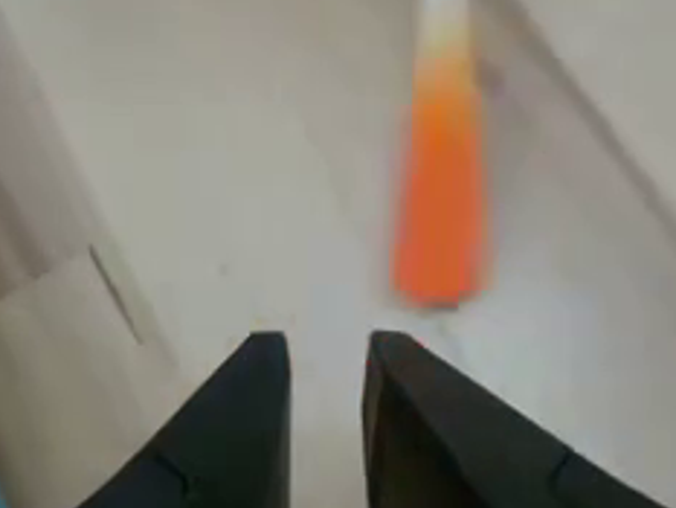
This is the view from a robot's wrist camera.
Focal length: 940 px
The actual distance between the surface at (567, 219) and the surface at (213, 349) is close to 2.4 inches.
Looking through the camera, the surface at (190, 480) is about 2.8 inches away.
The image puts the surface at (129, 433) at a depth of 6.0 inches.
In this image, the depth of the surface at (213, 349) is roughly 6.1 inches.
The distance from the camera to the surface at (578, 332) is 6.1 inches.
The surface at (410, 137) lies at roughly 6.4 inches from the camera.
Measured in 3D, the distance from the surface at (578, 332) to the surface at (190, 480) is 3.8 inches.
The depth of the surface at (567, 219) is 6.3 inches.
